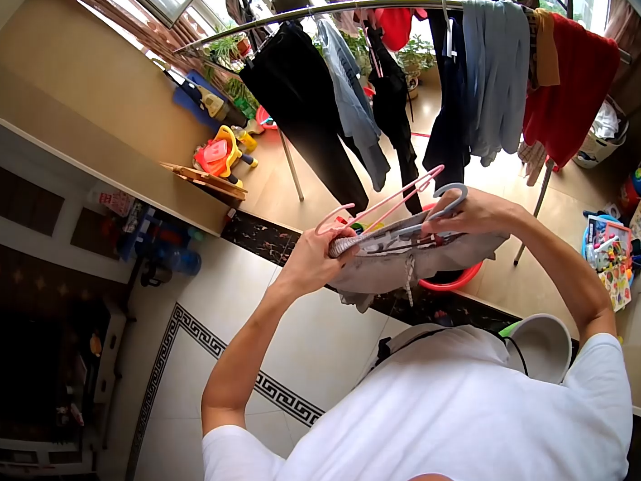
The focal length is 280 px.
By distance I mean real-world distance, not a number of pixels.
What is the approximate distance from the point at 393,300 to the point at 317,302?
1.425 feet

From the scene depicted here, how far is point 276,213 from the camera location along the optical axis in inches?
76.18

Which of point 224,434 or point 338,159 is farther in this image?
point 338,159

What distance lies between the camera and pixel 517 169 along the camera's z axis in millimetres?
1455

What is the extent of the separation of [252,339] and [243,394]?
0.094 metres

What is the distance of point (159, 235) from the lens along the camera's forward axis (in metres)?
2.054

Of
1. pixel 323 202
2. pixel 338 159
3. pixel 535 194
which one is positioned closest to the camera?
pixel 338 159

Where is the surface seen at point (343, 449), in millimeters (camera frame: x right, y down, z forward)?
(29, 226, 239)

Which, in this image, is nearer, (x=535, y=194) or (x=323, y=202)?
(x=535, y=194)

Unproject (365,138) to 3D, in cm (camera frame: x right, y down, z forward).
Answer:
(12.9, -28.2, 73.3)

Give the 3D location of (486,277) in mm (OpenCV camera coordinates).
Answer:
(891, 195, 1288)

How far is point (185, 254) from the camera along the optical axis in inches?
81.07

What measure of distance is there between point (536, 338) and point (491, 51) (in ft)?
3.556

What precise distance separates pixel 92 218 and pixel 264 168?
1.663 m

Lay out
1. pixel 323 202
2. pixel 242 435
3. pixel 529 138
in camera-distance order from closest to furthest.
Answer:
pixel 242 435 < pixel 529 138 < pixel 323 202

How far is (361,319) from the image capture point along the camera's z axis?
1489 mm

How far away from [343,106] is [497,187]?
1.189 metres

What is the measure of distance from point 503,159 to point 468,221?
5.645 feet

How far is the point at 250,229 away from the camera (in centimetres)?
200.3

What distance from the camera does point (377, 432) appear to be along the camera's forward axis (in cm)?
25.1

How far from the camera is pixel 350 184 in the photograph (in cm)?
132.9

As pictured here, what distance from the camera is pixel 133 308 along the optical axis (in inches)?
90.57

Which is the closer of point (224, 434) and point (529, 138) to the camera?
point (224, 434)
